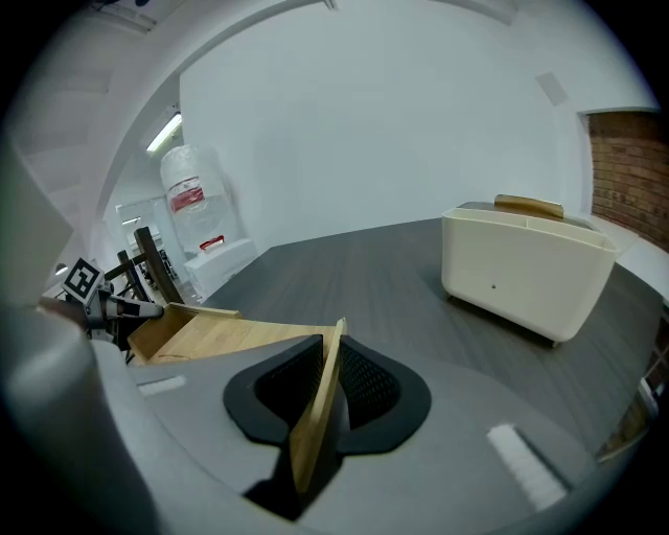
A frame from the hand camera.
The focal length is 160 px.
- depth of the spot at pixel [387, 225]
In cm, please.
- 64.1 cm or so.
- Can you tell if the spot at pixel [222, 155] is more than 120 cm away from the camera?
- No.
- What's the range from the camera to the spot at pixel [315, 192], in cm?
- 62.4 cm from the camera.
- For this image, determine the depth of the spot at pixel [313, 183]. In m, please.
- Looks like 0.608 m.
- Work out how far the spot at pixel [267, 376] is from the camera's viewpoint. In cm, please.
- The camera is 6.1 cm from the spot at pixel [267, 376].
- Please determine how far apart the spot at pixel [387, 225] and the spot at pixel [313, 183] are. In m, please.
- Close to 0.352 m.
